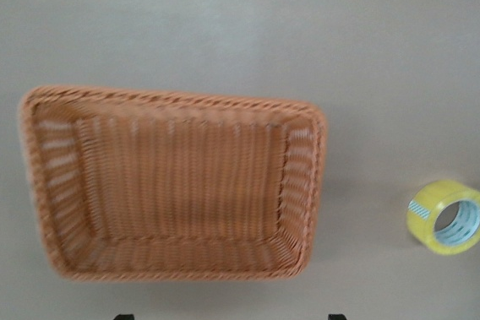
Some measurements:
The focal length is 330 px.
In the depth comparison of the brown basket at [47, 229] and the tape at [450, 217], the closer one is the brown basket.
